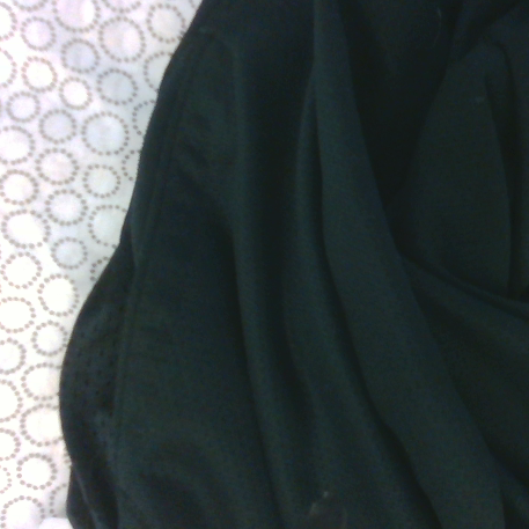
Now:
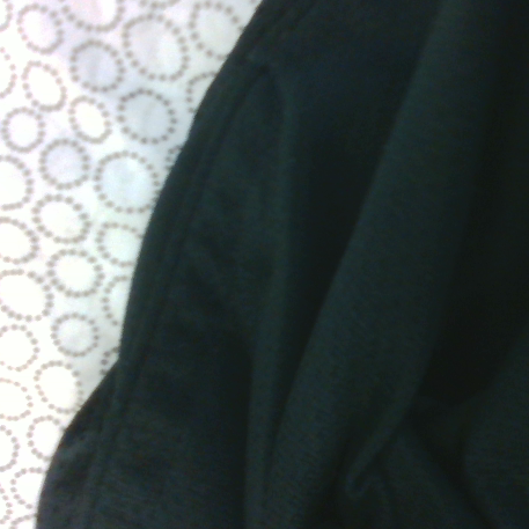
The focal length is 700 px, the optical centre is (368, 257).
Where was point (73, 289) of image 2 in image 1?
[65, 220]
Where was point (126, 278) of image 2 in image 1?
[108, 205]
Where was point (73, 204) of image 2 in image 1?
[66, 153]
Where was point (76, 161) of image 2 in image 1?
[67, 123]
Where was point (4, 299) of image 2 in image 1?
[11, 234]
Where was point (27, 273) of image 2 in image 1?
[29, 212]
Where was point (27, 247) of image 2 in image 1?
[30, 190]
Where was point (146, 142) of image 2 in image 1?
[118, 104]
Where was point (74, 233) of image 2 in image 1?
[66, 176]
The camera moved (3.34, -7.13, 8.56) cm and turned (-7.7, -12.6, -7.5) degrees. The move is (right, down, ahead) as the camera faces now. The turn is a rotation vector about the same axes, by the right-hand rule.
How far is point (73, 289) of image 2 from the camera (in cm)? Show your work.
Same point in image 1: (65, 220)
Lens distortion: small
Without the rotation = (65, 220) rotated by (7.7, 12.6, 7.5) degrees = (243, 102)
Shift in y = 102 - 289 = -187 px
Pixels from centre = 102 - 257 = -155 px
Depth = (focal length · move down - pixels from centre · move ahead) / shift = (700 · (-7.13) - (-155) · 8.56) / (-187) = (-4991 - (-1326.8)) / (-187) = -3664.2 / (-187) = 19.6 cm
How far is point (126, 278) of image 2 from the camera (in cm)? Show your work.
Same point in image 1: (108, 205)
Lens distortion: small
Without the rotation = (108, 205) rotated by (7.7, 12.6, 7.5) degrees = (283, 91)
Shift in y = 91 - 278 = -187 px
Pixels from centre = 91 - 257 = -166 px
Depth = (focal length · move down - pixels from centre · move ahead) / shift = (700 · (-7.13) - (-166) · 8.56) / (-187) = (-4991 - (-1420.96)) / (-187) = -3570.04 / (-187) = 19.1 cm
